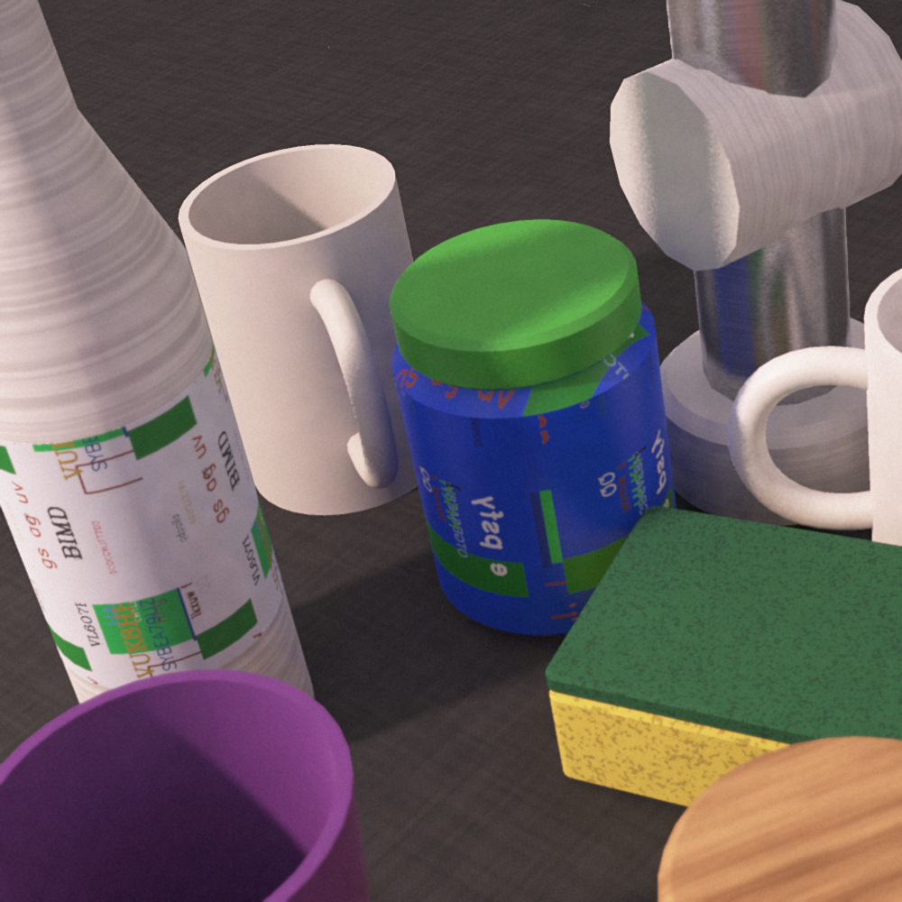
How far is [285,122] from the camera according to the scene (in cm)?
80.0

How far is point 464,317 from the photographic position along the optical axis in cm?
43.3

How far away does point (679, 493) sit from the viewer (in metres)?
0.513

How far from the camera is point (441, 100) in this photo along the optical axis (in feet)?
2.591

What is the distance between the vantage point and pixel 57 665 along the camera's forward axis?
504 mm

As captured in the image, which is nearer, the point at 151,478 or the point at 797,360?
the point at 151,478

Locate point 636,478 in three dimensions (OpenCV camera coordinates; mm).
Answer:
(49, 7, 452)

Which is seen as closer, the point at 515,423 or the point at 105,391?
the point at 105,391

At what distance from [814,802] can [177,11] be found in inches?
30.77

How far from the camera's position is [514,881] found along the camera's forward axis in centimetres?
40.9

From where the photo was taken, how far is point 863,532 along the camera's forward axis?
49.1 centimetres

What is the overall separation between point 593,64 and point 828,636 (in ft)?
1.467

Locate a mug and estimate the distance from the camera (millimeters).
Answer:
(295, 314), 499 millimeters

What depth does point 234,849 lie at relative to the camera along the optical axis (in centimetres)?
35.1

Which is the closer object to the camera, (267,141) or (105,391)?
(105,391)

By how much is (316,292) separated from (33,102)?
0.143 meters

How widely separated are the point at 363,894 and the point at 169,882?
0.188ft

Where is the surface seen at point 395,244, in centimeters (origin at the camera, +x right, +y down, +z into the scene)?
(-1.6, -6.1, 50.9)
